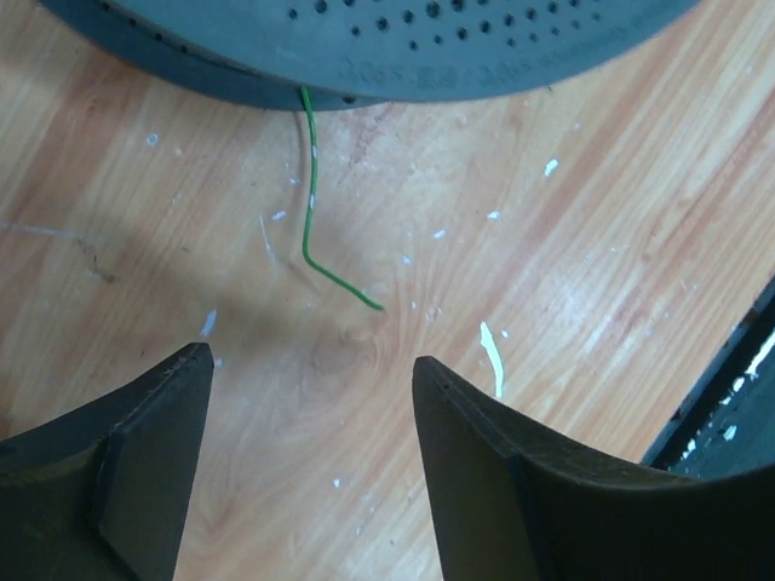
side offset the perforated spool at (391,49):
right by 13mm
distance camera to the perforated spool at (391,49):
83mm
